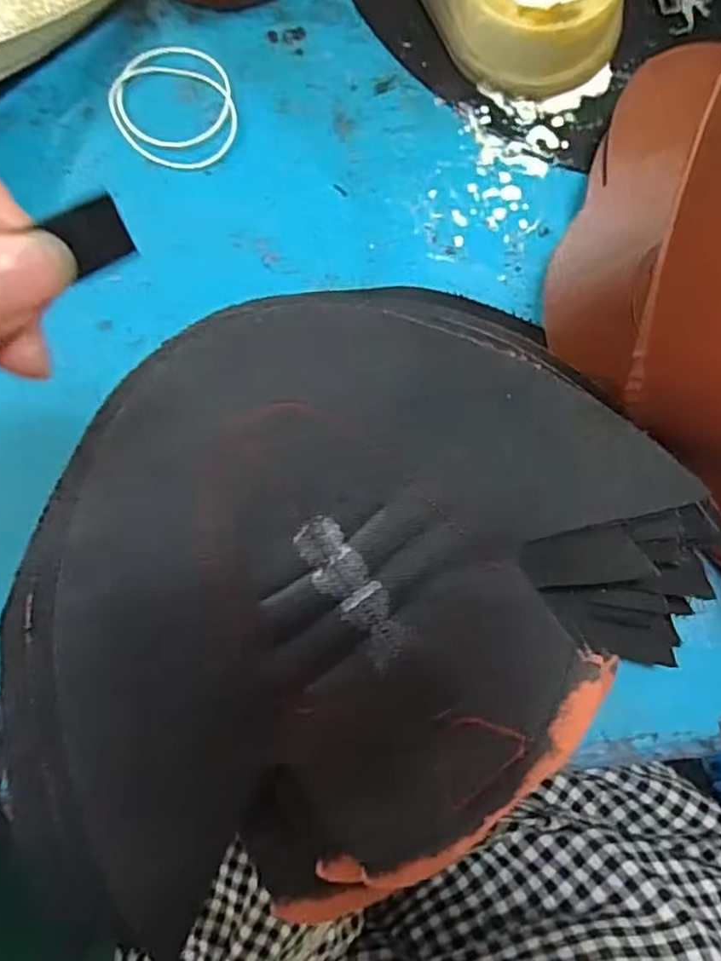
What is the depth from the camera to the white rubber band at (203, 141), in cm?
30.5
